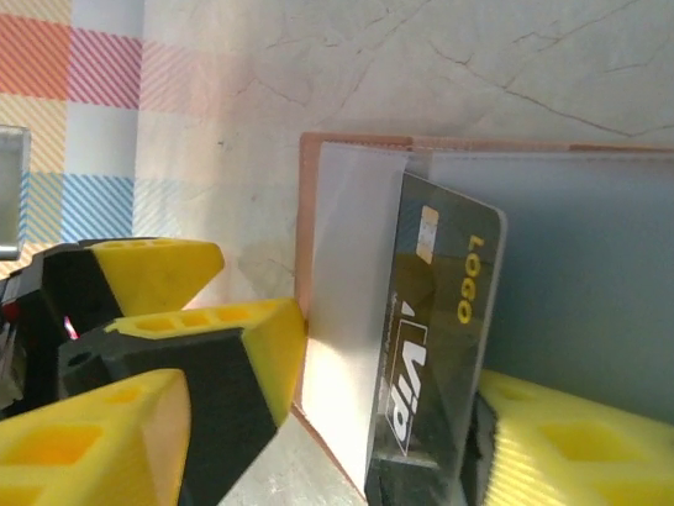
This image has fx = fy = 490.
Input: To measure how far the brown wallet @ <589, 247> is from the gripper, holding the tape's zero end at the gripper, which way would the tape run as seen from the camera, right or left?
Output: Right.
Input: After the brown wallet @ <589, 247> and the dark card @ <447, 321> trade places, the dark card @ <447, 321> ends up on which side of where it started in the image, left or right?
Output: Right.
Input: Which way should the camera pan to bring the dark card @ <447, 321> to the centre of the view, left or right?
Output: Right.
